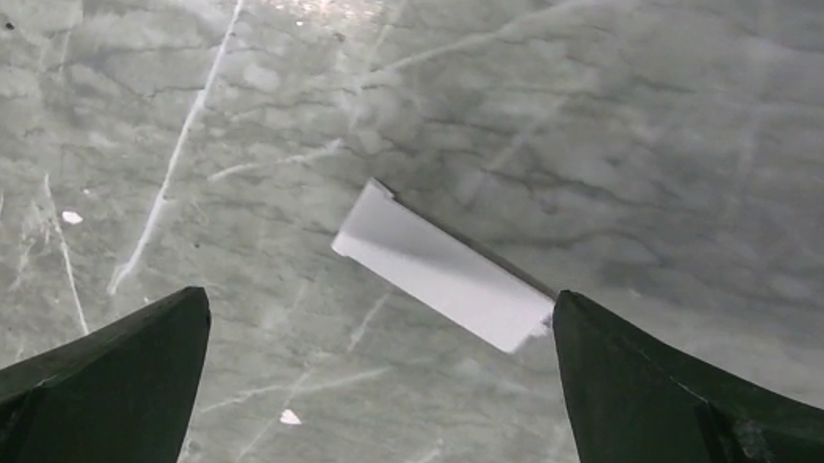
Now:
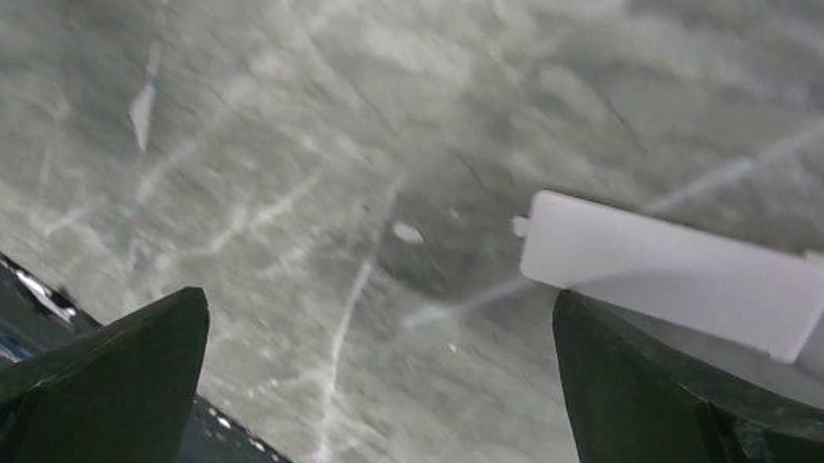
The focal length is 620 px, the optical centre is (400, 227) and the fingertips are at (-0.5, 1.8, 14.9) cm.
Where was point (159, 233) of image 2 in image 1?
out of view
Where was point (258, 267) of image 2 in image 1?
[9, 282]
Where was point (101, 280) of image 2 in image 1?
out of view
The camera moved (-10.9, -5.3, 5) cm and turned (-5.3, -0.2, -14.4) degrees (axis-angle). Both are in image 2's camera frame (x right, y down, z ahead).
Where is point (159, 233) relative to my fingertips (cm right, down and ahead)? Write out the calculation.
Same point in image 1: out of view, so can't triangulate
Depth by eye ~ 20.8 cm
Right of the camera = (x - centre x) * depth / focal length = (159 - 400) * 20.8 / 620 = -8.1 cm
Down from the camera = (y - centre y) * depth / focal length = (233 - 227) * 20.8 / 620 = 0.2 cm
Offset = (right, down, depth) - fingertips = (-8.1, 0.2, 20.8) - (-0.5, 1.8, 14.9) = (-7.6, -1.6, 5.9) cm
If I closed now, would that point be between the fingertips? no
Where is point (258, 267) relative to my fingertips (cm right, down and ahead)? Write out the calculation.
Same point in image 1: (9, 282)
Lens distortion: small
Without the rotation = (9, 282) rotated by (5.3, 0.2, 14.4) degrees = (16, 126)
Parallax in x = 16 - 258 = -242 px
Pixels from centre = 16 - 400 = -384 px
Depth = (focal length * move right - pixels from centre * move ahead) / parallax = (620 * (-10.9) - (-384) * 5) / (-242) = (-6758 - (-1920)) / (-242) = -4838 / (-242) = 20.0 cm
Right of the camera = (x - centre x) * depth / focal length = (258 - 400) * 20.0 / 620 = -4.6 cm
Down from the camera = (y - centre y) * depth / focal length = (267 - 227) * 20.0 / 620 = 1.3 cm
Offset = (right, down, depth) - fingertips = (-4.6, 1.3, 20.0) - (-0.5, 1.8, 14.9) = (-4.1, -0.5, 5.1) cm
If I closed now, would that point be between the fingertips? no
